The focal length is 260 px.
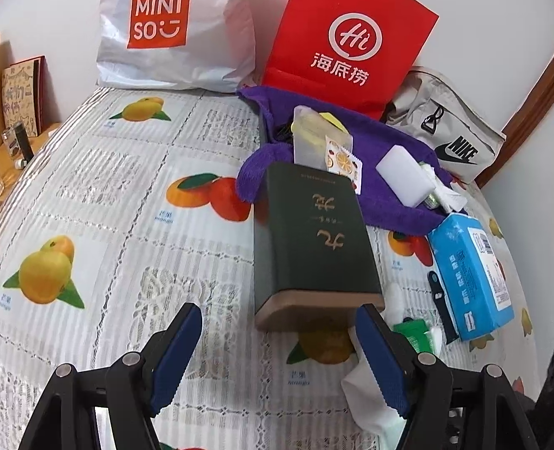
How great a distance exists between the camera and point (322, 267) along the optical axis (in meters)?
0.15

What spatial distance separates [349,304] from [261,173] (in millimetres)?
136

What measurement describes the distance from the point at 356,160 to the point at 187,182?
20.8 cm

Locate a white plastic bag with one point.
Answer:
[174,21]

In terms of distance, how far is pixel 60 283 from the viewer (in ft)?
0.47

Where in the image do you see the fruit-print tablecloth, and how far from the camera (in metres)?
(116,210), 0.197 metres

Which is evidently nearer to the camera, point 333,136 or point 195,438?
point 195,438

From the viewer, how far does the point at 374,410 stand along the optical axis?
5.64 inches

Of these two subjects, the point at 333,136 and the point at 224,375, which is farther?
the point at 333,136

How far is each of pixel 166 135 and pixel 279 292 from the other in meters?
0.23

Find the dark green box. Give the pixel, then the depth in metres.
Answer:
(312, 243), 0.162 metres

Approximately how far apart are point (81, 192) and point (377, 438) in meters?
0.35

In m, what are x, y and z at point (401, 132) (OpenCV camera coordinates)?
(0.229, -0.175, 0.415)

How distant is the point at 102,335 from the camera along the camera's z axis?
0.14 m

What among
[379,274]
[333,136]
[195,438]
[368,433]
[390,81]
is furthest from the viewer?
[390,81]

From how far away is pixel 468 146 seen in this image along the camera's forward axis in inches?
16.56

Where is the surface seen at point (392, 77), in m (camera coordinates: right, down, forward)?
(0.195, -0.255, 0.353)

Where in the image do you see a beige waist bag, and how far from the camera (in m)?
[448, 135], 0.410 m

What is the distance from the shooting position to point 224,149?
281 millimetres

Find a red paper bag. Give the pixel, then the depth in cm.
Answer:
(349, 35), 30.3 cm

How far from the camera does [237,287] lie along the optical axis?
194 mm

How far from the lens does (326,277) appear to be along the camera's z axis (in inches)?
5.93
